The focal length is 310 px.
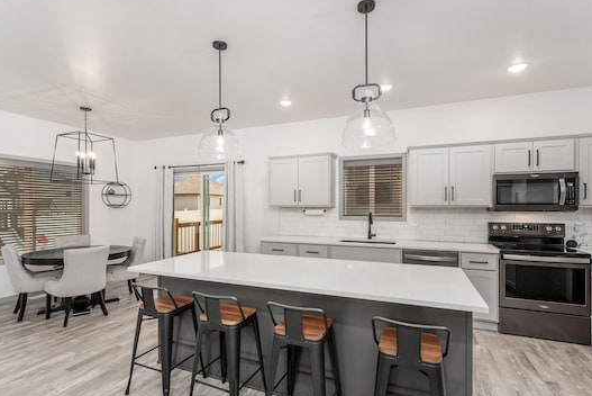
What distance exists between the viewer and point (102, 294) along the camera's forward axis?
4.41 m

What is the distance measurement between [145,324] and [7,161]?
3252 mm

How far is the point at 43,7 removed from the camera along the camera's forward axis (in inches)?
87.0

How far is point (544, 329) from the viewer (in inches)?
127

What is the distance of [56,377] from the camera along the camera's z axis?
2578 millimetres

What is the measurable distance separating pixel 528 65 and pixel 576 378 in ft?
9.29

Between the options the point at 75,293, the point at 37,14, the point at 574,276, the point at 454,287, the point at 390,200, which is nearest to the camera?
the point at 454,287

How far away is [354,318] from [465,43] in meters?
2.43

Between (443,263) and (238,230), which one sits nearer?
(443,263)

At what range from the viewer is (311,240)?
4.39 m

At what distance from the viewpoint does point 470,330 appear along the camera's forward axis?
1804mm

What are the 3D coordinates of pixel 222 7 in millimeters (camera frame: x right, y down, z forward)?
(-505, -1319, 2213)

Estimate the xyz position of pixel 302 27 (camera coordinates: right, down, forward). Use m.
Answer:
(0.05, -1.32, 2.46)

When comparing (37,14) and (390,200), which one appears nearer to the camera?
(37,14)

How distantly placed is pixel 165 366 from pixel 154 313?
380 mm

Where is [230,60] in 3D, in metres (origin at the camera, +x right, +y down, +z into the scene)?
(-0.61, -1.30, 3.00)

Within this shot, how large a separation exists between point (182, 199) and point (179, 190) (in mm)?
189

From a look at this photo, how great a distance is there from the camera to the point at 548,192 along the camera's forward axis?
3456 mm

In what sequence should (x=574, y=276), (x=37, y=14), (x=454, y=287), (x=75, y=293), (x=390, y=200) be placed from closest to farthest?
(x=454, y=287)
(x=37, y=14)
(x=574, y=276)
(x=75, y=293)
(x=390, y=200)

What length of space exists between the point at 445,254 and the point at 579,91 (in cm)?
246

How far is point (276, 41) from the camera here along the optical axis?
265 centimetres

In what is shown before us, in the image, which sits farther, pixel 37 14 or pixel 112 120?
pixel 112 120

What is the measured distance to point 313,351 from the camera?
180 cm
